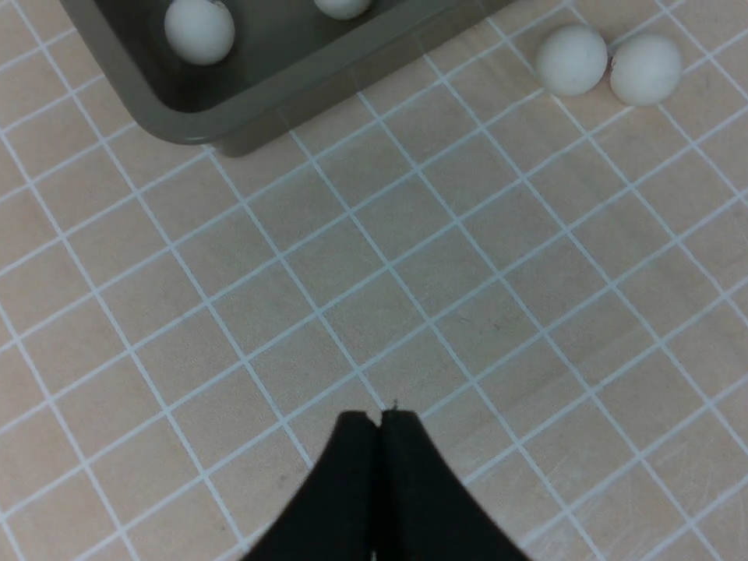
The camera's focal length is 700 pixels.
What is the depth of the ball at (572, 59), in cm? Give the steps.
True span ~ 3.9 cm
Endpoints: (535, 59), (607, 59)
Span in pixels = 607 - 535 = 72 px
Depth = focal length * true span / span in pixels = 700 * 3.9 / 72 = 37.9 cm
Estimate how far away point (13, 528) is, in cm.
35.5
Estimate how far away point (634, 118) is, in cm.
42.1
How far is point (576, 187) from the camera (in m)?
0.41
